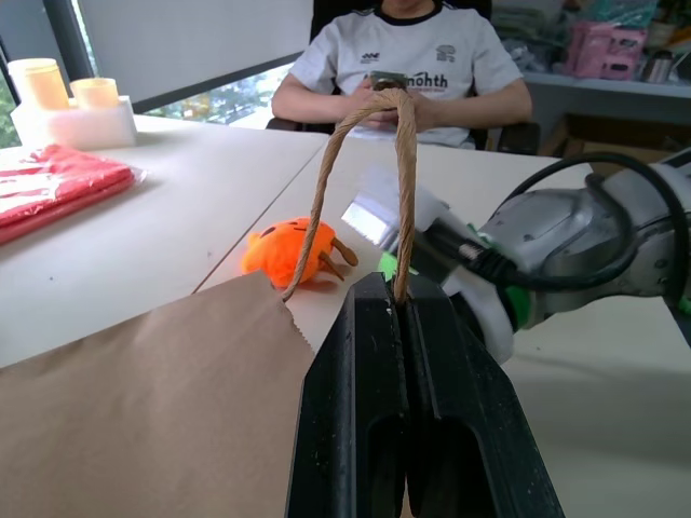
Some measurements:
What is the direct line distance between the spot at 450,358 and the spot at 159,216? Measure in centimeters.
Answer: The 3D distance between the spot at 450,358 and the spot at 159,216 comes to 45.5 cm.
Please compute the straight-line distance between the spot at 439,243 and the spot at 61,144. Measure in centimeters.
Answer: A straight line from the spot at 439,243 to the spot at 61,144 would be 61.0 cm long.
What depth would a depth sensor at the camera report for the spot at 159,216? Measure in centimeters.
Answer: The camera sees the spot at 159,216 at a depth of 46.0 cm.
